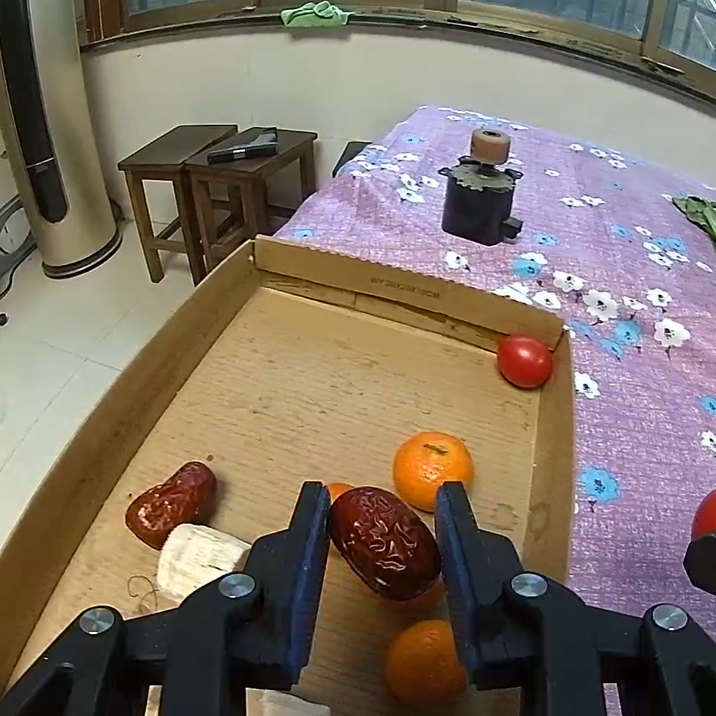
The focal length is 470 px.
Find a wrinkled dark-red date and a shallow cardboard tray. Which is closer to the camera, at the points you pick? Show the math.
Wrinkled dark-red date: at (384, 542), depth ≈ 10.5 cm
Shallow cardboard tray: at (405, 286), depth ≈ 27.8 cm
Depths: 10.5 < 27.8
Closer to the camera: wrinkled dark-red date
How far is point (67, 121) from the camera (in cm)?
123.9
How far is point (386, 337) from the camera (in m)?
0.29
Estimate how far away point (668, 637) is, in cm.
5.8
